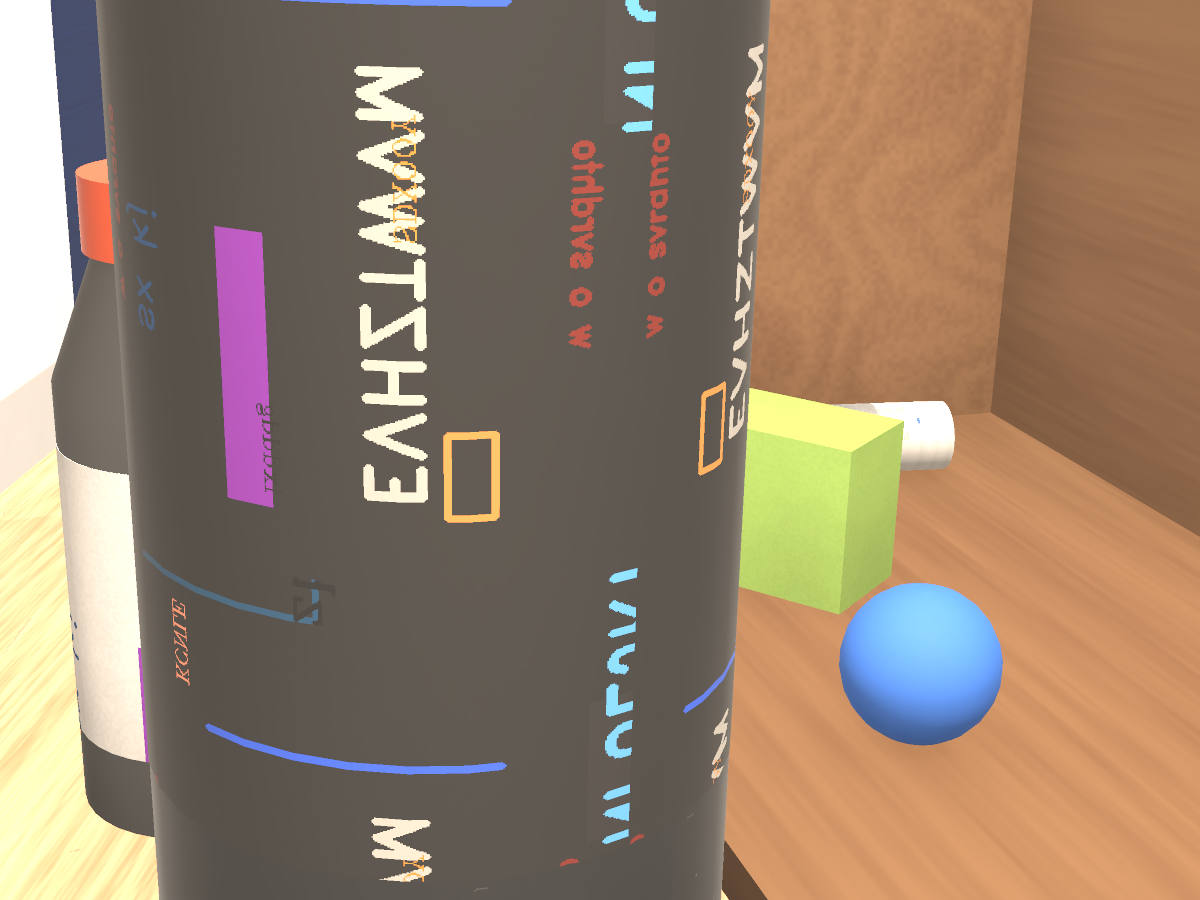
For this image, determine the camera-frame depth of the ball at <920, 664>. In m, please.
0.311 m

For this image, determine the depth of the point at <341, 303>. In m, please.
0.202 m

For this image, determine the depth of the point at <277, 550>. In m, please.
0.215 m

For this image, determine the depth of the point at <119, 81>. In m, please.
0.213 m

